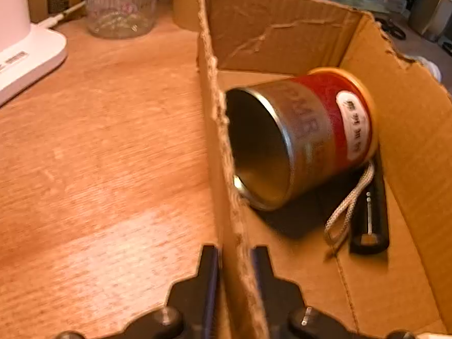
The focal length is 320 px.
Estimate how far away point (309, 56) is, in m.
0.220
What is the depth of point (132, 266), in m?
0.123
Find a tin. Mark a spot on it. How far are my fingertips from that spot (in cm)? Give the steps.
Where the fingertips would meet: at (229, 260), depth ~ 13.1 cm
Tin: at (299, 130), depth ~ 11.6 cm
Ahead = object depth - fingertip depth = 11.6 - 13.1 = -1.5 cm
Right of the fingertips ~ 2.6 cm
Down from the fingertips ~ -5.3 cm
Total distance = sqrt(ahead**2 + right**2 + down**2) = sqrt((-1.5)**2 + 2.6**2 + (-5.3)**2) = 6.1 cm
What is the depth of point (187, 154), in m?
0.167
